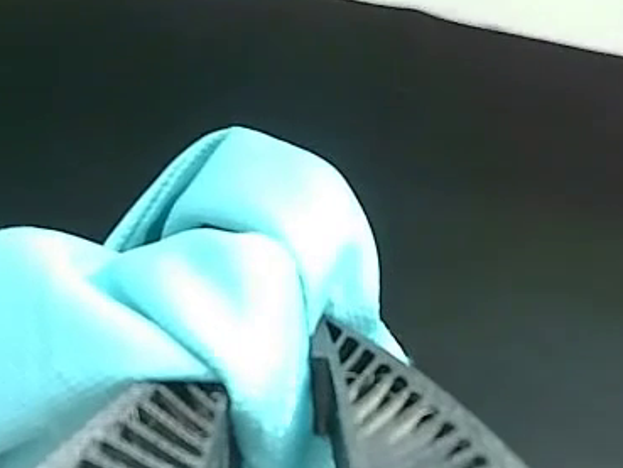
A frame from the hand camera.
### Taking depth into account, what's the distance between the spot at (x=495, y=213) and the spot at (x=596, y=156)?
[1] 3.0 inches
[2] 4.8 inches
1

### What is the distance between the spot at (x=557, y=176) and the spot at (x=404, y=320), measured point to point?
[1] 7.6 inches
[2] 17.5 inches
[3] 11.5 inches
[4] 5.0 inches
4

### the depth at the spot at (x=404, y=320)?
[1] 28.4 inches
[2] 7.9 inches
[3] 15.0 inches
3

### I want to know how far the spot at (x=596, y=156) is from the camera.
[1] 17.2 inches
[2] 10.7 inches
1

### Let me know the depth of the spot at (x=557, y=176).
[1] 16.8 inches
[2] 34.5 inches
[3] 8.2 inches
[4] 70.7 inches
1

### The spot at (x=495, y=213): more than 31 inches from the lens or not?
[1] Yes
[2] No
2

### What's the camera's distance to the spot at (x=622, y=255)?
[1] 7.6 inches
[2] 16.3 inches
2

